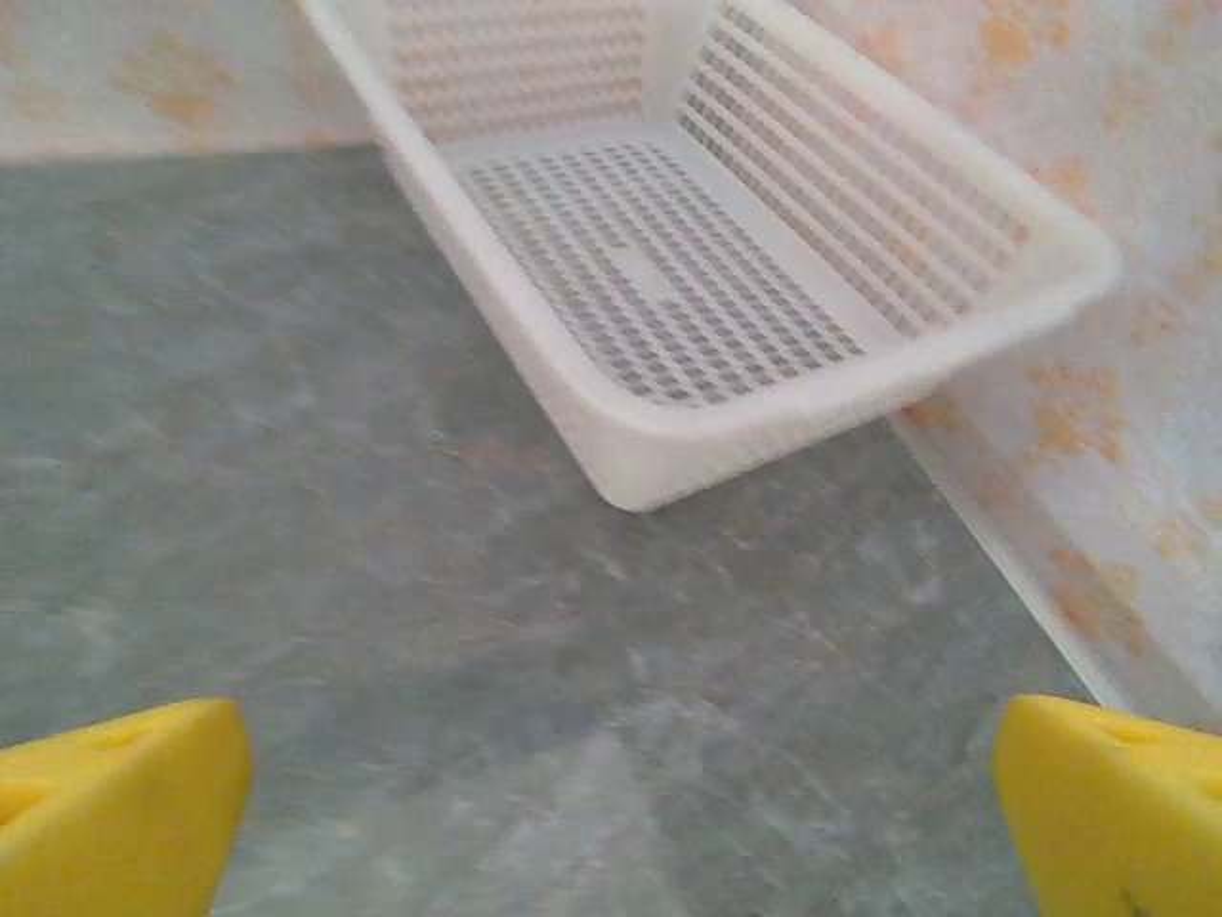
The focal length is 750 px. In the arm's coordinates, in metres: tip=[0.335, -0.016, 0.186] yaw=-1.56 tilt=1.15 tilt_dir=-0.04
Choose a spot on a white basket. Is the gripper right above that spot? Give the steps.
White basket: pixel (728, 247)
Spot straight below the gripper: below the image
Gap right in the image ≈ 0.084 m
Gap up in the image ≈ 0.344 m
Image right, in the arm's axes = (cos(yaw), sin(yaw)) = (cos(-1.56), sin(-1.56)) = (0.011, -1.000)
Image up, in the arm's axes = (-sin(yaw), cos(yaw)) = (1.000, 0.011)
Move = gap right · image right + gap up · image up = 0.084 · (0.011, -1.000) + 0.344 · (1.000, 0.011) = (0.345, -0.080) m
Goal = tip + move = (0.335, -0.016) + (0.345, -0.080) = (0.680, -0.096) m
Length of the move = √(0.345² + (-0.080)²) = 0.354 m
Lined up (within 0.02 m)? 0.354 ≥ 0.02, so no
